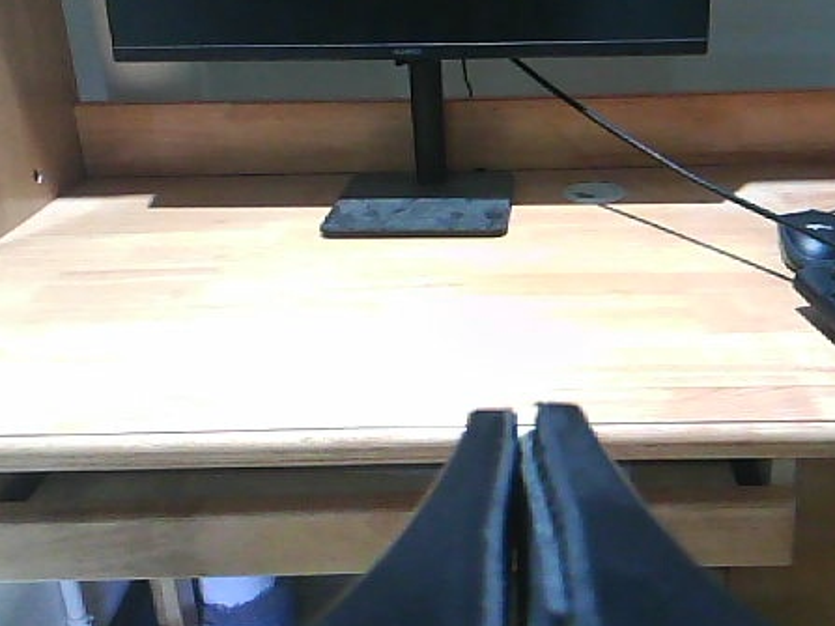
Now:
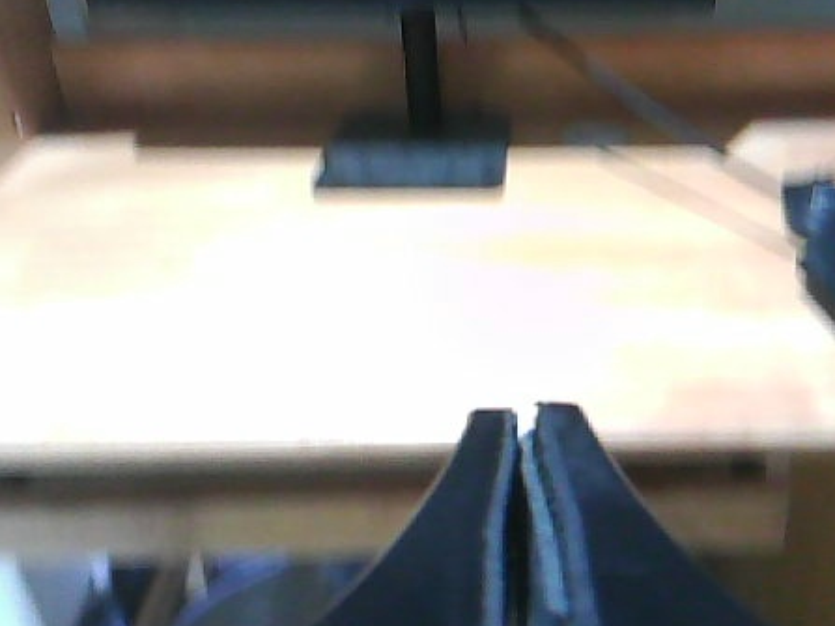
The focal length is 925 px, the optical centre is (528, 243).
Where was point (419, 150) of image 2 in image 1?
[425, 201]
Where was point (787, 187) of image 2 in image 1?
[784, 215]
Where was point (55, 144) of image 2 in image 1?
[74, 202]
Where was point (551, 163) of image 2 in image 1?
[554, 215]
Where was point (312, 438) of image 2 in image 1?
[315, 437]
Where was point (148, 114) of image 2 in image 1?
[165, 177]
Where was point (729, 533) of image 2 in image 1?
[735, 546]
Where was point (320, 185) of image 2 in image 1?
[329, 232]
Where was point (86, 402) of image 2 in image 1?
[92, 407]
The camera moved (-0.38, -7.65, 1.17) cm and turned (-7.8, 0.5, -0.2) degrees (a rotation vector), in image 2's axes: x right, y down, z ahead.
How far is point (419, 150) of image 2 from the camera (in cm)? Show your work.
In image 1: (425, 201)
Lens distortion: small
Corrected for the turn = (425, 201) rotated by (7.8, -0.5, 0.2) degrees = (415, 73)
Shift in y = 73 - 150 = -77 px
Pixels from centre = 73 - 243 = -170 px
Depth = (focal length * move down - pixels from centre * move ahead) / shift = (925 * (-7.65) - (-170) * 1.17) / (-77) = (-7076.25 - (-198.9)) / (-77) = -6877.35 / (-77) = 89.3 cm
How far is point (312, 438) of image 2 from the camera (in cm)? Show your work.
In image 1: (315, 437)
Lens distortion: small
Corrected for the turn = (315, 437) rotated by (7.8, -0.5, 0.2) degrees = (310, 308)
Shift in y = 308 - 438 = -130 px
Pixels from centre = 308 - 243 = 65 px
Depth = (focal length * move down - pixels from centre * move ahead) / shift = (925 * (-7.65) - 65 * 1.17) / (-130) = (-7076.25 - 76.05) / (-130) = -7152.3 / (-130) = 55.0 cm
